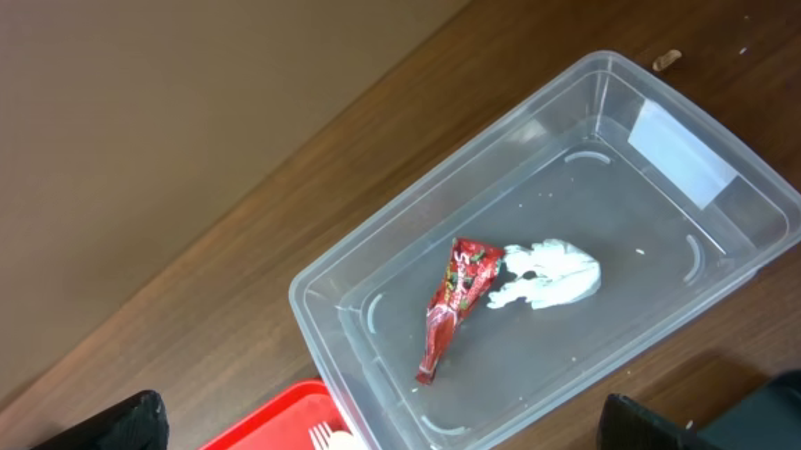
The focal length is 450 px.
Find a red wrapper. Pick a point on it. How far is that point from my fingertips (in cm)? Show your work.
Where the fingertips would meet: pixel (380, 414), depth ≈ 9.5 cm
Red wrapper: pixel (476, 257), depth ≈ 40.3 cm
Ahead = object depth - fingertip depth = 40.3 - 9.5 = 30.8 cm
Right of the fingertips ≈ 8.5 cm
Down from the fingertips ≈ -2.7 cm
Straight-line distance = √(ahead² + right² + down²) = √(30.8² + 8.5² + (-2.7)²) = 32.1 cm
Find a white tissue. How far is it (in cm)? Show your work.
Pixel: (567, 282)
Opposite edges: (536, 244), (547, 305)
Size in pixels = √((547 - 536)² + (305 - 244)²) = 62 px
Physical size ≈ 5.1 cm
Depth = focal length × physical size / size in pixels = 450 × 5.1 / 62 = 37.0 cm
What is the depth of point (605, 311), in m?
0.373
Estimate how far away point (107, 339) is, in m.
0.568
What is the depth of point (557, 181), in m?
0.417
